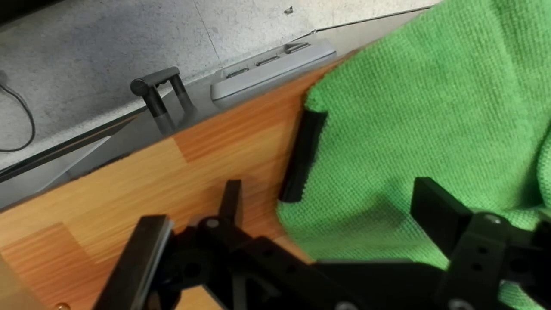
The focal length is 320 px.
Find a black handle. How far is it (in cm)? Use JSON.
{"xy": [154, 94], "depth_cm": 31.3}
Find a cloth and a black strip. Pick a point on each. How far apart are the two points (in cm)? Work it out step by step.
Cloth: at (388, 129), depth ≈ 16.3 cm
Black strip: at (301, 159), depth ≈ 16.7 cm
Offset in the image plane ≈ 4.7 cm
Depth offset = 16.7 - 16.3 = 0.4 cm
Straight-line distance = sqrt(offset in the image plane^2 + depth offset^2) = sqrt(4.7^2 + 0.4^2) = 4.7 cm
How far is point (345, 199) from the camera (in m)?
0.173
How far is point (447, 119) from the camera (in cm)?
15.8
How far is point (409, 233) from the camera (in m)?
0.175
